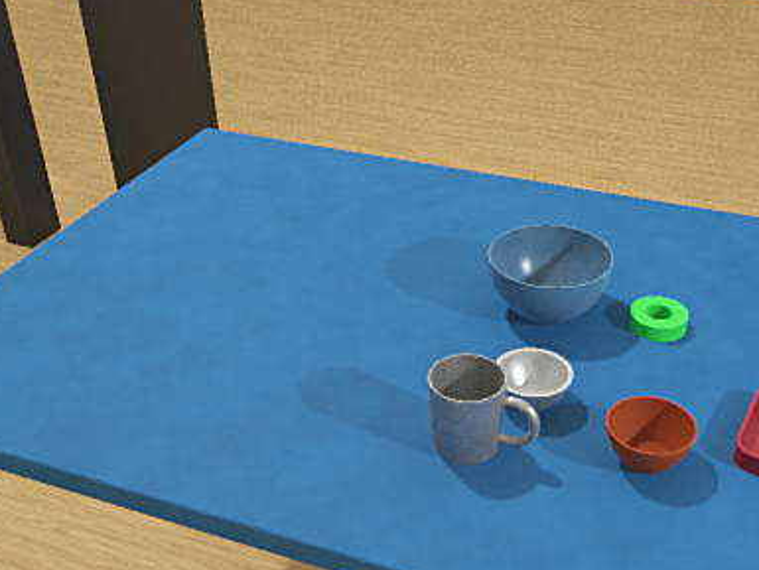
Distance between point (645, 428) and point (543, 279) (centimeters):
29.0
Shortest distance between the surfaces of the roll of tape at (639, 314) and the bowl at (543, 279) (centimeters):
4.0
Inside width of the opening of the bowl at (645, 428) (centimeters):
8.2
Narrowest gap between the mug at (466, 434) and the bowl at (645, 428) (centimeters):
6.5
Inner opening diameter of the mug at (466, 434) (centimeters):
7.3
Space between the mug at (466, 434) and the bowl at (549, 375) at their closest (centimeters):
2.0
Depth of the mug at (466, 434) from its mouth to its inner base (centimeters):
7.5
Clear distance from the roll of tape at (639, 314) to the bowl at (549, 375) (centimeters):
13.9
